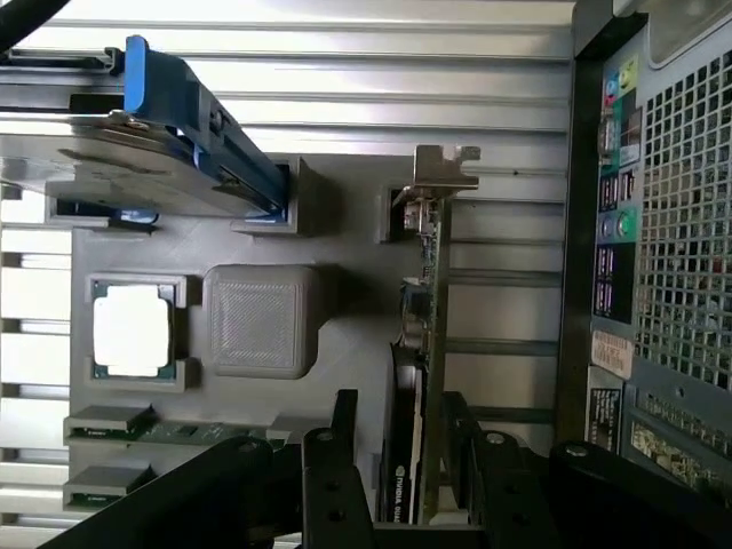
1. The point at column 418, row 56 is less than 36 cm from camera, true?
Yes
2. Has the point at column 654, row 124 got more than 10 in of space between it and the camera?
No
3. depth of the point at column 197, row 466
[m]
About 0.093 m
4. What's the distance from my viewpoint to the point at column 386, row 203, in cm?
About 21.3 cm
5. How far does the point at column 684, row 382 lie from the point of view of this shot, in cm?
About 16.3 cm
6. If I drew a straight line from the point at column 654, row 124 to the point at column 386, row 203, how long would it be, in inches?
About 4.6 in
